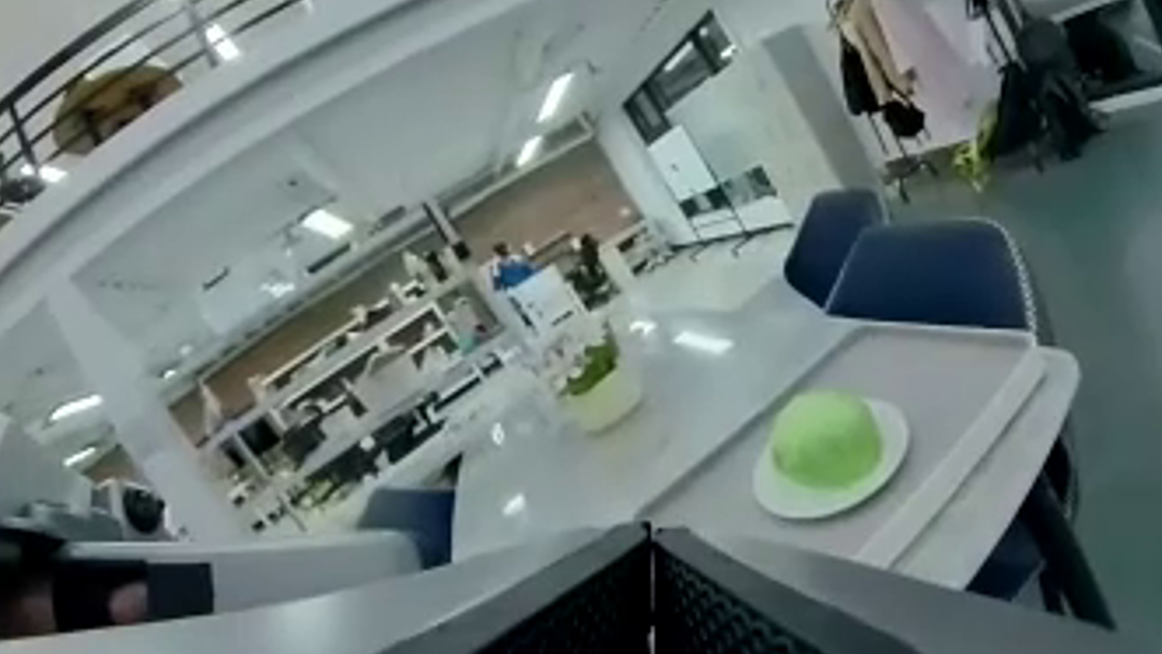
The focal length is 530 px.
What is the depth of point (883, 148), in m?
4.071
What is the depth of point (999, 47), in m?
2.637
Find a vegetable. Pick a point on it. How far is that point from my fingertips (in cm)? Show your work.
Where the fingertips would meet: pixel (620, 526), depth ≈ 10.7 cm
Vegetable: pixel (831, 438), depth ≈ 43.1 cm
Forward = object depth - fingertip depth = 43.1 - 10.7 = 32.4 cm
Right of the fingertips ≈ 15.9 cm
Down from the fingertips ≈ 8.5 cm
Distance = sqrt(forward^2 + right^2 + down^2) = sqrt(32.4^2 + 15.9^2 + 8.5^2) = 37.1 cm
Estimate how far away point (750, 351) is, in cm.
87.2
